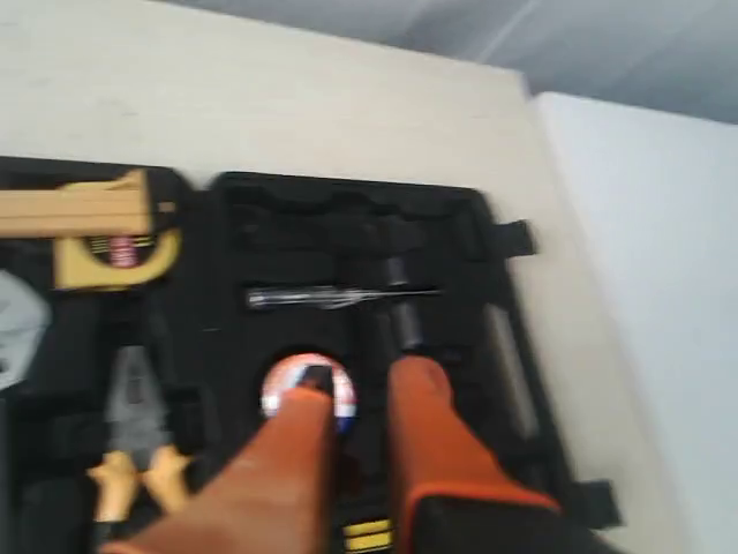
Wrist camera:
Query: Determine whether pixel column 451, row 499 is located at a distance greater than 50 mm from the camera. Yes or no?
Result: yes
Query: Depth to the case seen at column 346, row 214, please. I need it in mm.
Result: 399
Query: How much farther from the viewer is pixel column 473, row 211 than pixel column 46, row 90 in mm?
Result: 118
